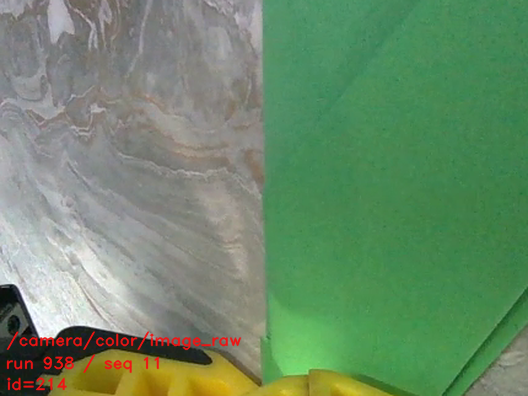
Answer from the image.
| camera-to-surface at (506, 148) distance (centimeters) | 6.7 |
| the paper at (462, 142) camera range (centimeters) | 7.2 |
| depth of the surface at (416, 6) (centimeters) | 7.4 |
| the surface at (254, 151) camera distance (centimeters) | 10.9 |
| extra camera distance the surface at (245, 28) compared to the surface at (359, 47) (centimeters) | 2.1 |
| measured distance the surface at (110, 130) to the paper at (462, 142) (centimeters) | 12.1 |
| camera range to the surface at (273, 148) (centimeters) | 10.5 |
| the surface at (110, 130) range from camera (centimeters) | 16.2 |
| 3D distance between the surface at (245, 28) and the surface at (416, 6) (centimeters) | 4.2 |
